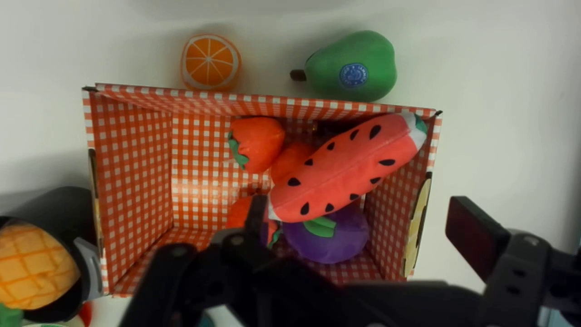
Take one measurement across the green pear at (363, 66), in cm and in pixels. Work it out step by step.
True size ≈ 7.5 cm
Endpoints: (314, 91), (394, 51)
Apparent size = √((394 − 314)² + (91 − 51)²) = 89 px
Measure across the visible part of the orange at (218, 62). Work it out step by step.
True size ≈ 5.3 cm
Endpoints: (181, 61), (241, 63)
Apparent size = √((241 − 181)² + (63 − 61)²) = 60 px
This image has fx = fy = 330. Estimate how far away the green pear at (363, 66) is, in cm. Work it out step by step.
Distance = focal length × true size / apparent size = 330 × 7.5 / 89 = 27.8 cm
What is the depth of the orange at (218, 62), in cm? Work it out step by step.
Distance = focal length × true size / apparent size = 330 × 5.3 / 60 = 29.1 cm
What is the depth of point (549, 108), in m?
0.345
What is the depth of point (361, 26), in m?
0.323
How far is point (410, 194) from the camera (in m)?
0.275
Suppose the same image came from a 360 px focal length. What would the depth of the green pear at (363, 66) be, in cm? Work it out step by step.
Distance = focal length × true size / apparent size = 360 × 7.5 / 89 = 30.3 cm
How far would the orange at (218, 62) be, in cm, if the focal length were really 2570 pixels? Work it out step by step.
Distance = focal length × true size / apparent size = 2570 × 5.3 / 60 = 227.0 cm
